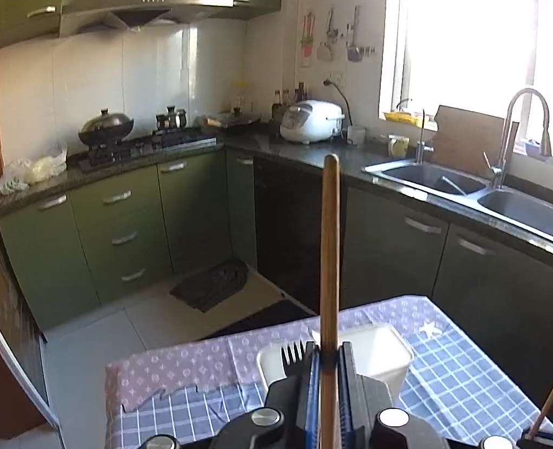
Is a sink in the frame?
Answer:
Yes
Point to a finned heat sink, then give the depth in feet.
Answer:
Can't see any finned heat sink
Estimate the camera's range to the spot at pixel 472,250. Measure in feet. Just the number.
Answer:
2.7
What distance separates the spot at pixel 306,257 from the spot at pixel 379,73? Measure in feet. Just the number.
Answer:
3.3
